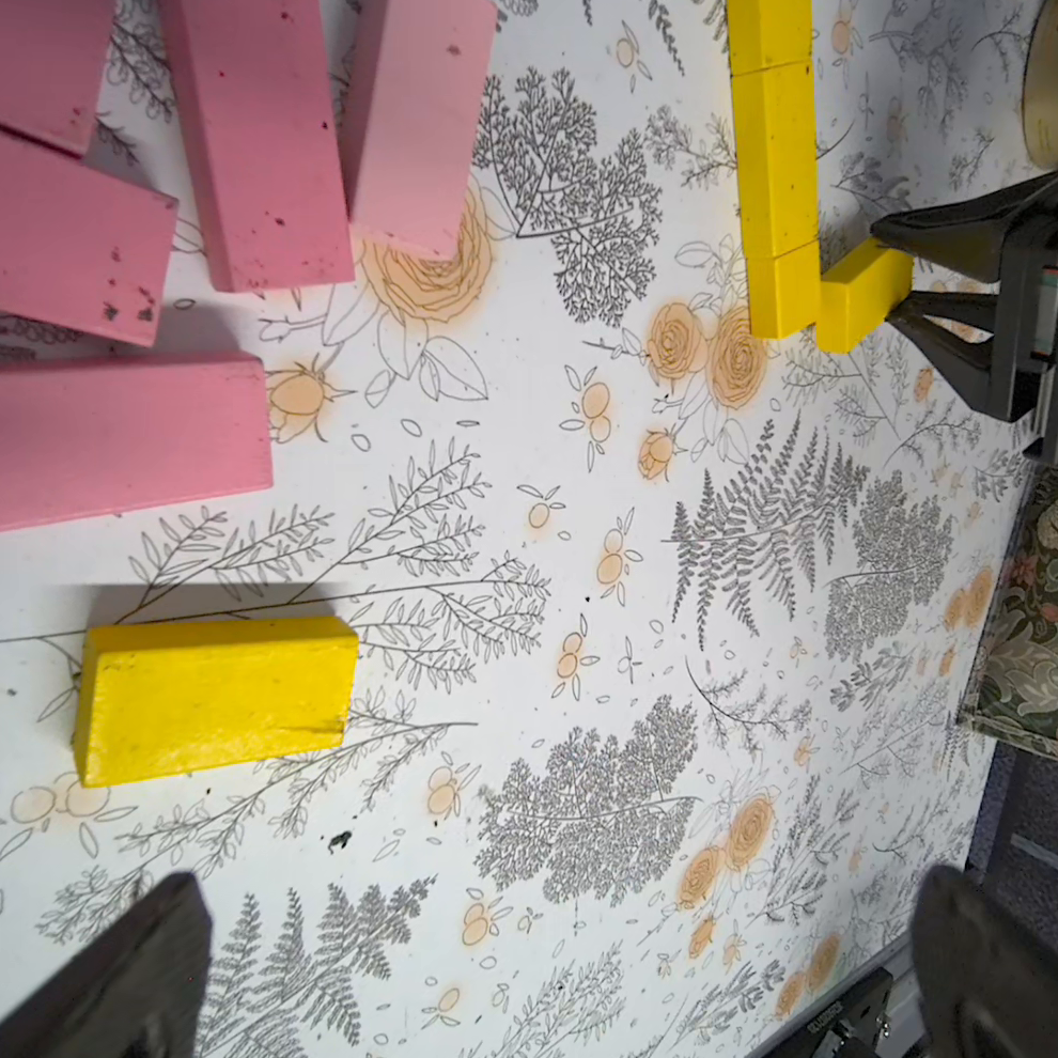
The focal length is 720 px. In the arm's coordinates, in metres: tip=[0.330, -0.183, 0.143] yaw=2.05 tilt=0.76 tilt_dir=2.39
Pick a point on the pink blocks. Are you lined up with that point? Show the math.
Pink blocks: pixel (248, 123)
Where the gripper would land if lowered straight down: (251, 636)
Error right in the picture ~ 0.008 m
Error up in the picture ~ 0.106 m
Picture right, in the arm's axes = (cos(yaw), sin(yaw)) = (cos(2.05), sin(2.05)) = (-0.461, 0.887)
Picture up, in the arm's axes = (-sin(yaw), cos(yaw)) = (-0.887, -0.461)
Move = error right * picture right + error up * picture up = 0.008 * (-0.461, 0.887) + 0.106 * (-0.887, -0.461) = (-0.098, -0.042) m
New position = tip + move = (0.330, -0.183) + (-0.098, -0.042) = (0.232, -0.225) m
Distance to move = sqrt((-0.098)**2 + (-0.042)**2) = 0.107 m
Lined up (within 0.02 m)? 0.107 >= 0.02, so no
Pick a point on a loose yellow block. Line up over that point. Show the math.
Loose yellow block: pixel (213, 699)
Where the gripper would land if lowered straight down: (251, 636)
Error right in the picture ~ -0.010 m
Error up in the picture ~ -0.012 m
Picture right, in the arm's axes = (cos(yaw), sin(yaw)) = (cos(2.05), sin(2.05)) = (-0.461, 0.887)
Picture up, in the arm's axes = (-sin(yaw), cos(yaw)) = (-0.887, -0.461)
Move = error right * picture right + error up * picture up = -0.010 * (-0.461, 0.887) + (-0.012) * (-0.887, -0.461) = (0.015, -0.003) m
New position = tip + move = (0.330, -0.183) + (0.015, -0.003) = (0.345, -0.186) m
Distance to move = sqrt(0.015**2 + (-0.003)**2) = 0.015 m
Lined up to begin with (within 0.02 m)? 0.015 < 0.02, so yes
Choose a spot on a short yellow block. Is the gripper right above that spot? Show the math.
Short yellow block: pixel (864, 298)
Where the gripper would land if lowered straight down: (251, 636)
Error right in the picture ~ 0.263 m
Error up in the picture ~ 0.074 m
Picture right, in the arm's axes = (cos(yaw), sin(yaw)) = (cos(2.05), sin(2.05)) = (-0.461, 0.887)
Picture up, in the arm's axes = (-sin(yaw), cos(yaw)) = (-0.887, -0.461)
Move = error right * picture right + error up * picture up = 0.263 * (-0.461, 0.887) + 0.074 * (-0.887, -0.461) = (-0.187, 0.199) m
New position = tip + move = (0.330, -0.183) + (-0.187, 0.199) = (0.143, 0.016) m
Distance to move = sqrt((-0.187)**2 + 0.199**2) = 0.273 m
Lined up (within 0.02 m)? 0.273 >= 0.02, so no
